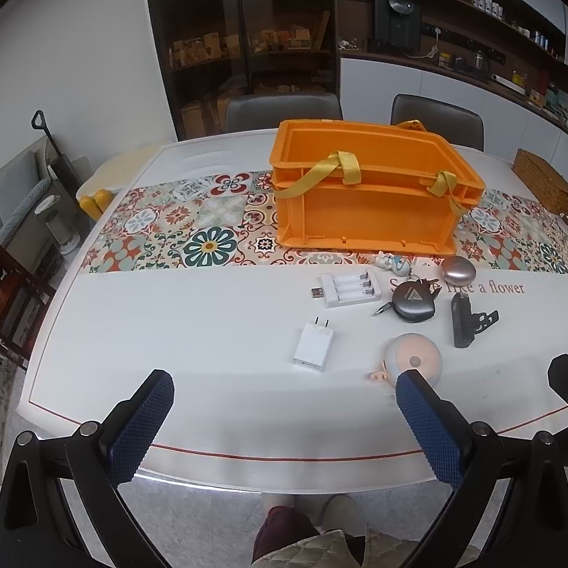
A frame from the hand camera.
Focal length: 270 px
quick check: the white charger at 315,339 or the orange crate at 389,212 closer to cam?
The white charger is the nearer one.
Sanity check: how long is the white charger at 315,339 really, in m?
Maybe 0.049 m.
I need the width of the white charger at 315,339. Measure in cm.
3.4 cm, roughly.
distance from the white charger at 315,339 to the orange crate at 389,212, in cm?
Around 20.3 cm, point to point.
